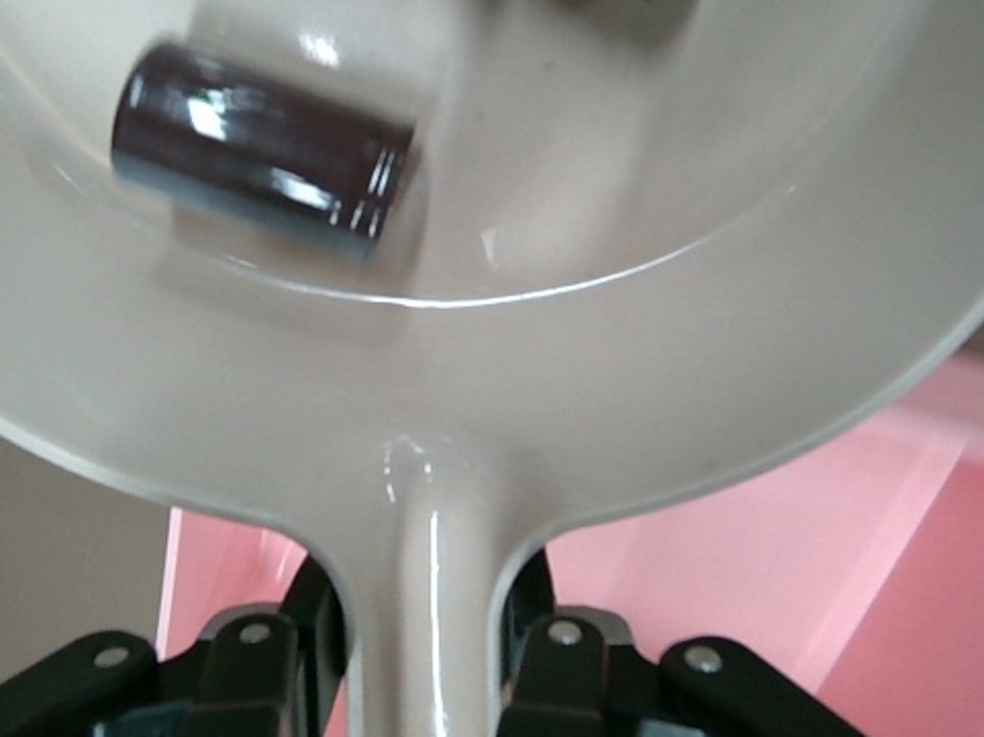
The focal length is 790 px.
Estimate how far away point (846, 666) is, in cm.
39.0
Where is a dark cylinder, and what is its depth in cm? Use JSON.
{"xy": [258, 176], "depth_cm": 16.1}
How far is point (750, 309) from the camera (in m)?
0.151
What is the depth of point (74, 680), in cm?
10.4
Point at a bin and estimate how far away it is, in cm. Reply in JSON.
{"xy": [962, 580], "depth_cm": 32.8}
